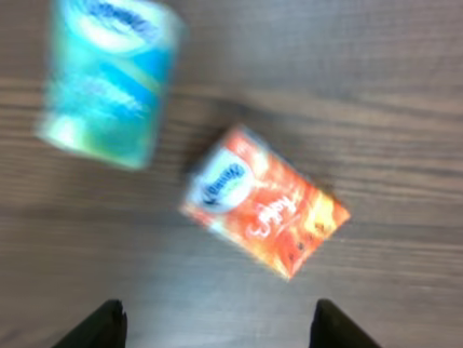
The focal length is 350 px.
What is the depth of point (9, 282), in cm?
22.9
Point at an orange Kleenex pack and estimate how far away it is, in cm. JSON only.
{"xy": [257, 203], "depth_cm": 17.5}
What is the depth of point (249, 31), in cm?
17.4
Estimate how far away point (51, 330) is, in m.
0.242
